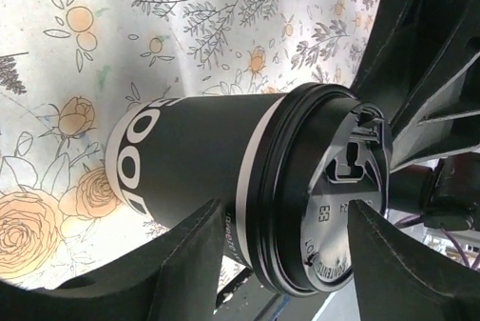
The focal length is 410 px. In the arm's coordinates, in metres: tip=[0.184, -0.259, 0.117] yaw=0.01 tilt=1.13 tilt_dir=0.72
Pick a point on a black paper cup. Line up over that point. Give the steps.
Black paper cup: pixel (278, 153)
Going straight down, the gripper lands at: (287, 202)
Gap right in the image ≈ -0.007 m
Gap up in the image ≈ 0.020 m
Image right, in the arm's axes = (cos(yaw), sin(yaw)) = (cos(0.01), sin(0.01)) = (1.000, 0.010)
Image up, in the arm's axes = (-sin(yaw), cos(yaw)) = (-0.010, 1.000)
Move = gap right × image right + gap up × image up = -0.007 × (1.000, 0.010) + 0.020 × (-0.010, 1.000) = (-0.007, 0.020) m
Target = tip + move = (0.184, -0.259) + (-0.007, 0.020) = (0.177, -0.239) m
Length of the move = √((-0.007)² + 0.020²) = 0.021 m
Lined up before moving (within 0.02 m)? 0.021 ≥ 0.02, so no
